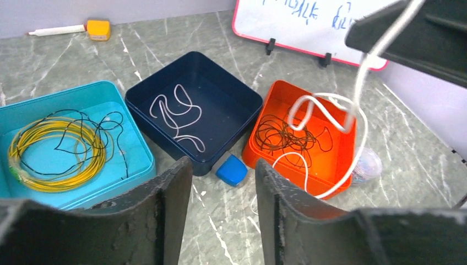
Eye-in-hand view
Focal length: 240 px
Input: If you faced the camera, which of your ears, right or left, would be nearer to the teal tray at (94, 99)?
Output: right
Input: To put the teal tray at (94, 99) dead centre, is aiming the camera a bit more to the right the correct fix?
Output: no
